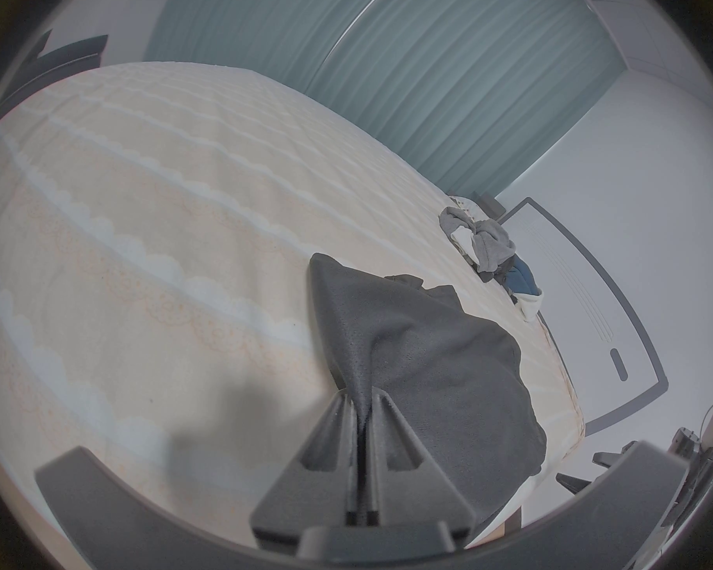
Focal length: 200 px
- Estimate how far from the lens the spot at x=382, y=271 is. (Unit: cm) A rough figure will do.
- ~21 cm.
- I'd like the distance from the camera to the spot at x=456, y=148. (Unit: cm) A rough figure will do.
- ~127 cm.
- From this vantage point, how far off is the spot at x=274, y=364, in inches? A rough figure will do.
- ~4 in.
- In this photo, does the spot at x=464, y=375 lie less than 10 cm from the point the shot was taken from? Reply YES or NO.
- NO.
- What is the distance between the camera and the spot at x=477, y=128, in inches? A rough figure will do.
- ~44 in.
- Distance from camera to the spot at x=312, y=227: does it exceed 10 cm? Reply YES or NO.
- YES.
